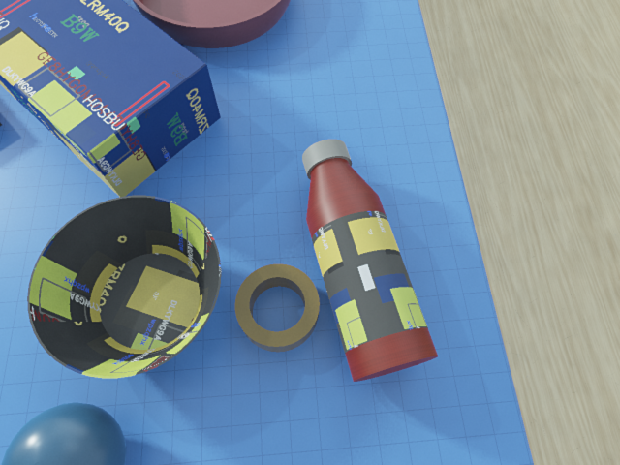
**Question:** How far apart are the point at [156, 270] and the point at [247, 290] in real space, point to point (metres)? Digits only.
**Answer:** 0.064

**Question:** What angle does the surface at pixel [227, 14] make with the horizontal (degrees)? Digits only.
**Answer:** 0

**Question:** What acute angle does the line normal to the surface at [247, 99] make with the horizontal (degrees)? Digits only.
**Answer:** 90

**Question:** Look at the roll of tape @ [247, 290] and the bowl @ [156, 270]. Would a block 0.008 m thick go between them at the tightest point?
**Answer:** Yes

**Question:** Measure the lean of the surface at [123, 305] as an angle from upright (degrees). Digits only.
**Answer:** 90

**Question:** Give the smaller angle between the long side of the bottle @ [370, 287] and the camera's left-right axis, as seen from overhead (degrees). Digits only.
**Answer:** 75

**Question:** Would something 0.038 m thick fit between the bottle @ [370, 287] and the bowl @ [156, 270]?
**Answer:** Yes

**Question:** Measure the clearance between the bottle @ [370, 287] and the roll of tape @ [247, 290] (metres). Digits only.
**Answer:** 0.005

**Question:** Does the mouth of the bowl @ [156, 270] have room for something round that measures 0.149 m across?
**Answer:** No

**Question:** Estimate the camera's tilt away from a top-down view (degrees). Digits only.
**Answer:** 23

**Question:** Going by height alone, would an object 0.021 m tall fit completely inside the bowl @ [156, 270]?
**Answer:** Yes

